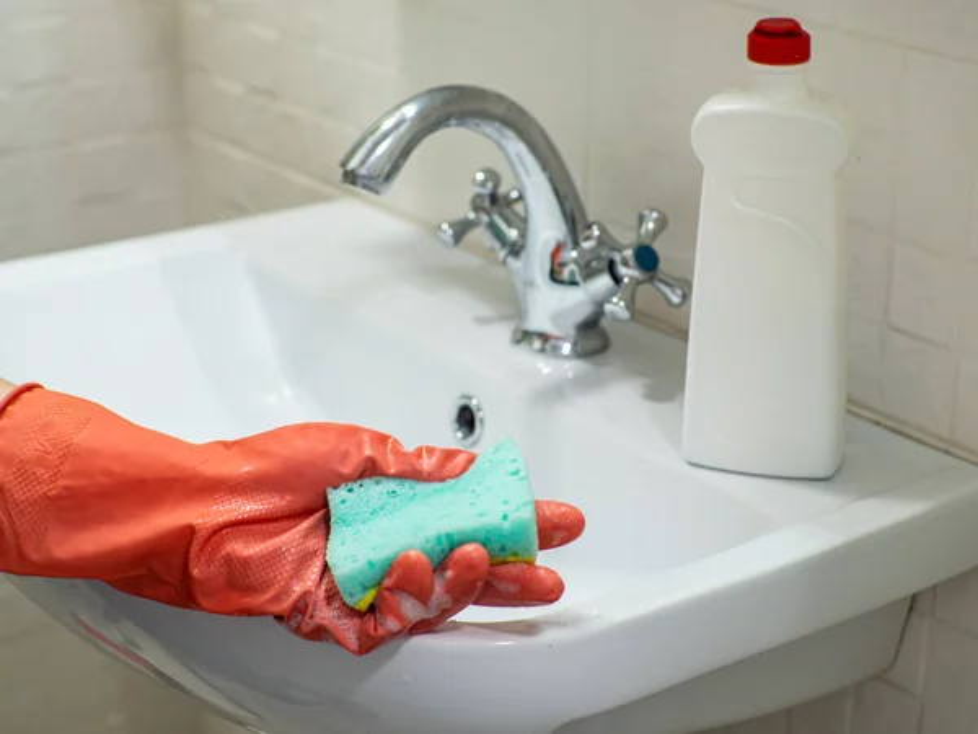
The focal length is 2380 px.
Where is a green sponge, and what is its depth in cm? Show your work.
Position in the image: (429, 521)
Opposite edges: (326, 548), (532, 495)
Apparent size = sqrt((532 - 326)**2 + (548 - 495)**2) = 213 px
Actual size ~ 9.1 cm
Depth = focal length * actual size / apparent size = 2380 * 9.1 / 213 = 101.7 cm
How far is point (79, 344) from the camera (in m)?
1.463
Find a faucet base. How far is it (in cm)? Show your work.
Position in the image: (563, 343)
Opposite edges: (512, 340), (610, 344)
Apparent size = sqrt((610 - 512)**2 + (344 - 340)**2) = 98 px
Actual size ~ 5.6 cm
Depth = focal length * actual size / apparent size = 2380 * 5.6 / 98 = 136.0 cm
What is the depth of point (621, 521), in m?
1.268
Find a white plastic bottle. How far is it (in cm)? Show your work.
Position in the image: (768, 273)
Opposite edges: (765, 475), (775, 18)
Apparent size = sqrt((775 - 765)**2 + (475 - 18)**2) = 457 px
Actual size ~ 22.3 cm
Depth = focal length * actual size / apparent size = 2380 * 22.3 / 457 = 116.1 cm
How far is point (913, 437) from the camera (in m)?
1.244
